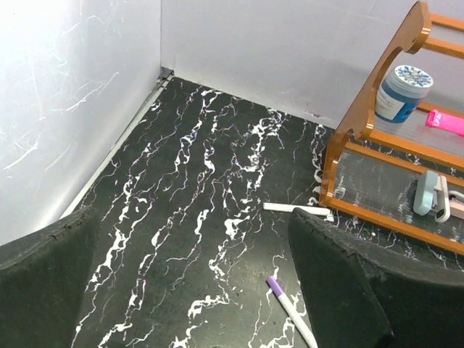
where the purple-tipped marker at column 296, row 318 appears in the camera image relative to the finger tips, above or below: Below
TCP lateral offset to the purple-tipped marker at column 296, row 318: Right by 14 cm
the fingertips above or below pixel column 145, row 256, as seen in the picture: Above
